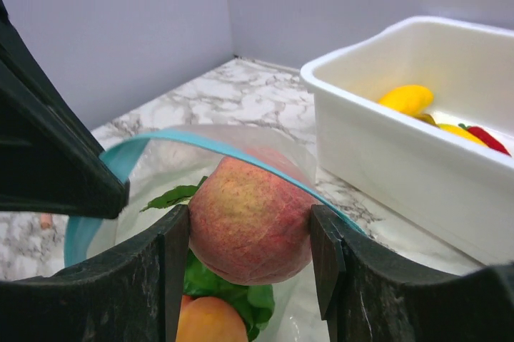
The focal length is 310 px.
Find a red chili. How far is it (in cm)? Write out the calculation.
Position in the image: (477, 131)
Edges: (469, 126), (510, 155)
Span in pixels = sqrt((510 - 469)**2 + (155 - 126)**2) = 50 px
Real span ~ 7.2 cm
Depth = focal length * real span / span in pixels = 310 * 7.2 / 50 = 44.6 cm
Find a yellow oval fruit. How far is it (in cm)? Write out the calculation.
Position in the image: (407, 99)
Edges: (391, 91), (429, 106)
Span in pixels = sqrt((429 - 391)**2 + (106 - 91)**2) = 41 px
Real span ~ 7.0 cm
Depth = focal length * real span / span in pixels = 310 * 7.0 / 41 = 52.9 cm
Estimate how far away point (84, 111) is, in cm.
58.9
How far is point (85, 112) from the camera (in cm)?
59.1
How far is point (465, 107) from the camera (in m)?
0.498
